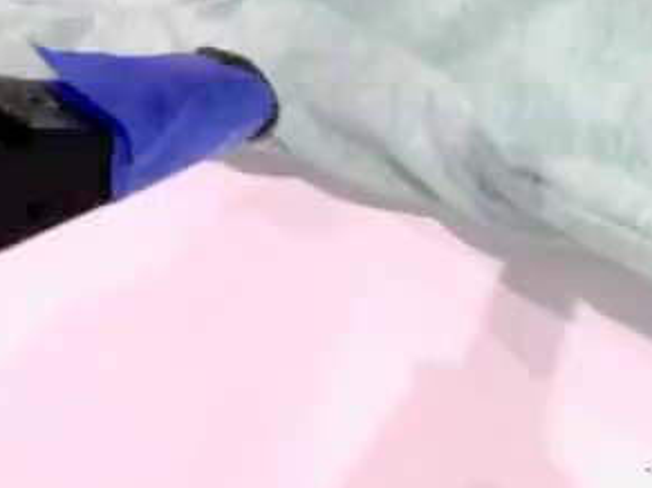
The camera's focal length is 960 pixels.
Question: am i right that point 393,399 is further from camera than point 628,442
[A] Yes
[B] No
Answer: A

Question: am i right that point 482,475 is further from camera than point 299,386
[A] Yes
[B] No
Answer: B

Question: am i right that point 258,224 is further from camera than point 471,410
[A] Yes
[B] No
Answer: A

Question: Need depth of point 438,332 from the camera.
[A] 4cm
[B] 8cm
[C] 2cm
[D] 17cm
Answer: D

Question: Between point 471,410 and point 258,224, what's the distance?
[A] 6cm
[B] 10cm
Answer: A

